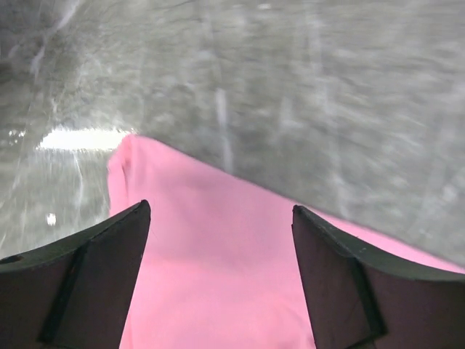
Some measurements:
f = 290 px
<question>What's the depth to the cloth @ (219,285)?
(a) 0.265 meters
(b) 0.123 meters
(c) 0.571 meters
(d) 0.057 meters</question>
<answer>(a) 0.265 meters</answer>
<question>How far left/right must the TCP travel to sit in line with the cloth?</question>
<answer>left by 0.006 meters</answer>
